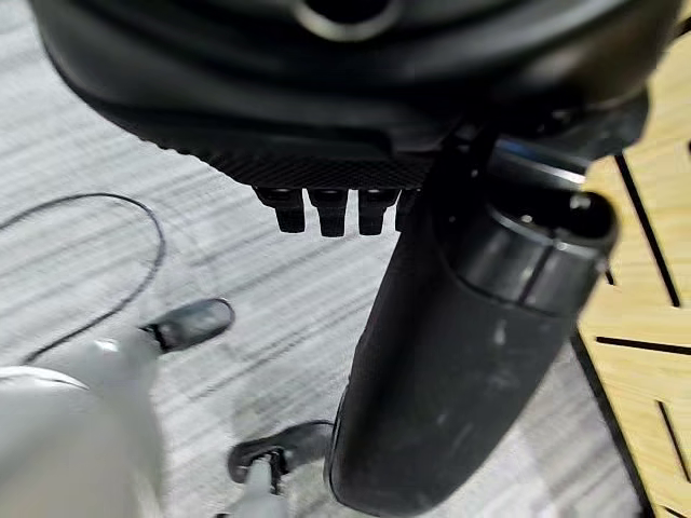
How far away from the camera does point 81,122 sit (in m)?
0.567

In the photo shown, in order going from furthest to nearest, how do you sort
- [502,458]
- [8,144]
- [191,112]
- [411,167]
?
[502,458] → [8,144] → [411,167] → [191,112]

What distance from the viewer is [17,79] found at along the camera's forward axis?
54.8 centimetres

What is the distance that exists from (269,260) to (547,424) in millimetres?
700

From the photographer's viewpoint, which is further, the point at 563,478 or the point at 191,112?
the point at 563,478

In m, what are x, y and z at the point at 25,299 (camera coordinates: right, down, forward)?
(-0.546, 0.043, 0.525)

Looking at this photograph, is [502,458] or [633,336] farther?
[502,458]

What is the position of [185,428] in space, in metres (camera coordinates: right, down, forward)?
(-0.302, 0.268, 0.561)

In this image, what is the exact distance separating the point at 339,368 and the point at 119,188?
0.508 meters

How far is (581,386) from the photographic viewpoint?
2.488 feet

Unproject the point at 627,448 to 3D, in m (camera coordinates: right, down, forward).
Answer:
(0.643, 0.424, 0.785)

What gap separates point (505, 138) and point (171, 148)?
2.36 inches

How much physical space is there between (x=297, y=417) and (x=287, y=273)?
267 mm

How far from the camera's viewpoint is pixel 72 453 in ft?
0.644

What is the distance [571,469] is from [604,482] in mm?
105

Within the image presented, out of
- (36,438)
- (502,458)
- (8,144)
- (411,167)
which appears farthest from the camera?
(502,458)

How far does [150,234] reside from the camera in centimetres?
57.3

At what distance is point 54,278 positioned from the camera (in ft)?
1.761

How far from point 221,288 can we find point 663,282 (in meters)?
0.710

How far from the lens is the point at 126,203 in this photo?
1.869 ft

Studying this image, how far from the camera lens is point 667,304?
0.493m

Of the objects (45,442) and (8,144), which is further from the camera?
(8,144)

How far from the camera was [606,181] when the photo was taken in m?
0.488
